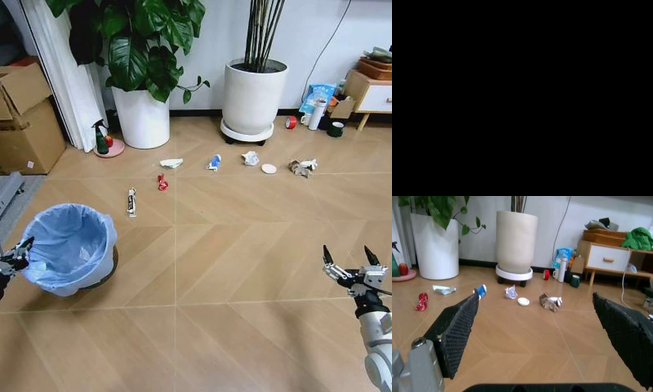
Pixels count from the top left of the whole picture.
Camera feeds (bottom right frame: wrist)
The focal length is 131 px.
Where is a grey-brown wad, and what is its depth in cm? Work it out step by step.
Position in the image: (549, 301)
Opposite edges: (539, 298), (560, 305)
Size in the image = sqrt((560 - 539)^2 + (305 - 298)^2) = 22 px
Real size: about 17.8 cm
Depth = focal length * real size / size in the image = 131 * 17.8 / 22 = 106.0 cm
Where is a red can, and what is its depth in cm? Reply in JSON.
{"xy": [422, 301], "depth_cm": 83.1}
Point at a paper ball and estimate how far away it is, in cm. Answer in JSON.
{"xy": [511, 292], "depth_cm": 108.2}
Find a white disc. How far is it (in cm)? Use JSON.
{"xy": [523, 301], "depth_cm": 104.1}
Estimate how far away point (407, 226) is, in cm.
125.2
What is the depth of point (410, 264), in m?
1.318
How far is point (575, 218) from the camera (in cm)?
166.9
